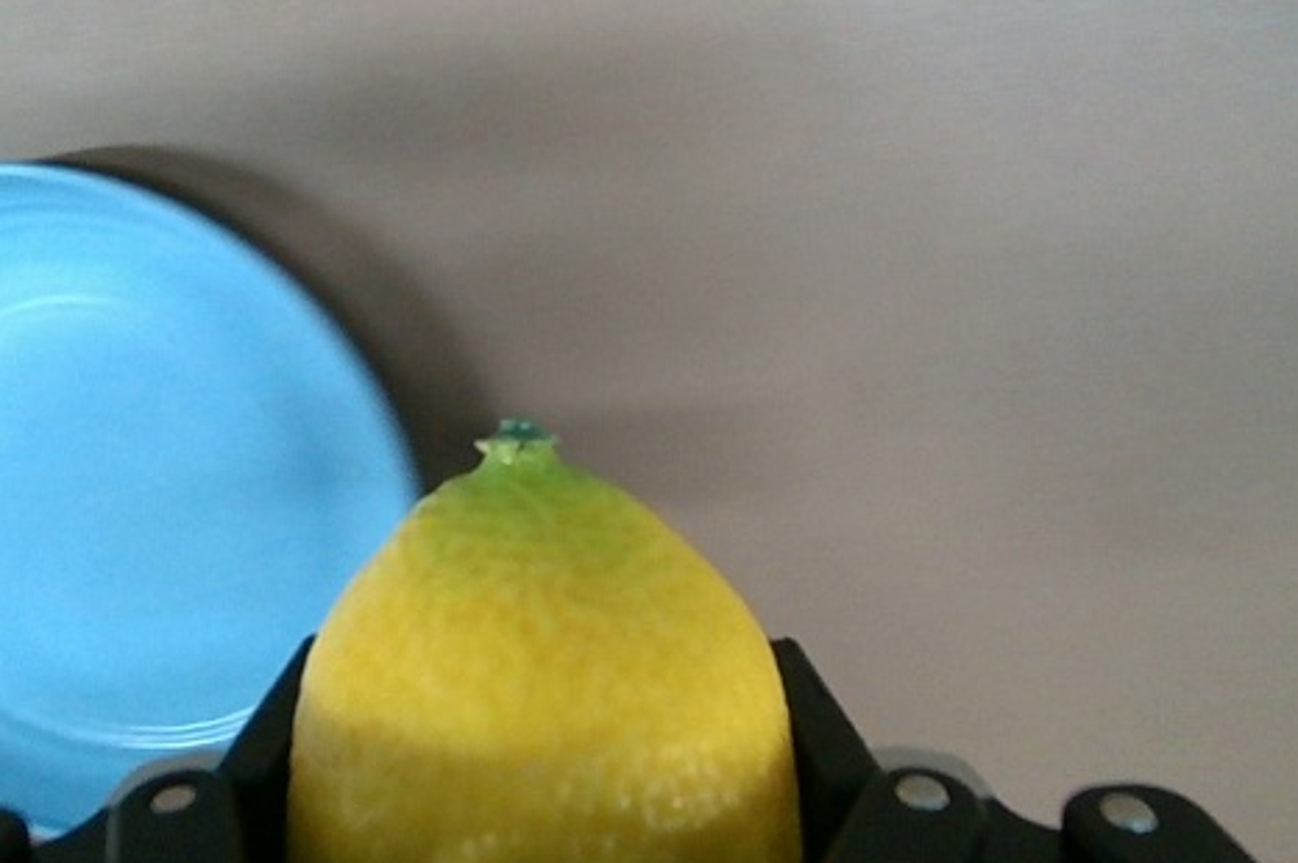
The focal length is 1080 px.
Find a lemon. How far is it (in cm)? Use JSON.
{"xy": [544, 750], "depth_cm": 10.4}
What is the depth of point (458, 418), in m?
0.291
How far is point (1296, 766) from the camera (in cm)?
29.3
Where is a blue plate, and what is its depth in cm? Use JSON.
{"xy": [68, 463], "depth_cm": 29.9}
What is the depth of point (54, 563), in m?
0.307
